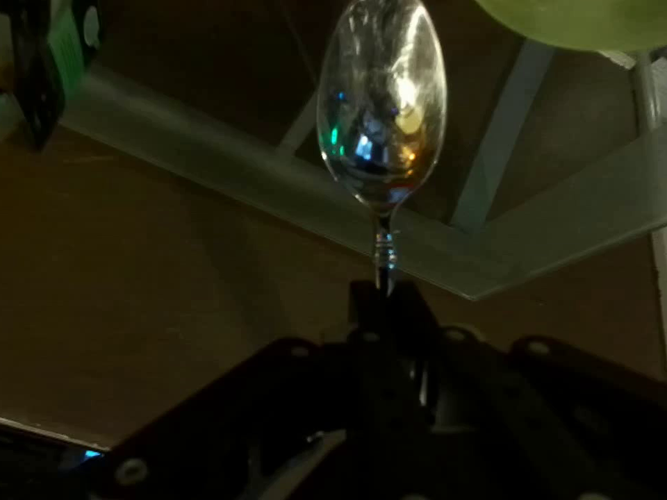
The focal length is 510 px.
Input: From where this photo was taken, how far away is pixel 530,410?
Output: I'd say 9.4 cm.
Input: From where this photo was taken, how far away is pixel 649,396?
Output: I'd say 10.6 cm.
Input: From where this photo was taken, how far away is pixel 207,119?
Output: I'd say 42.6 cm.
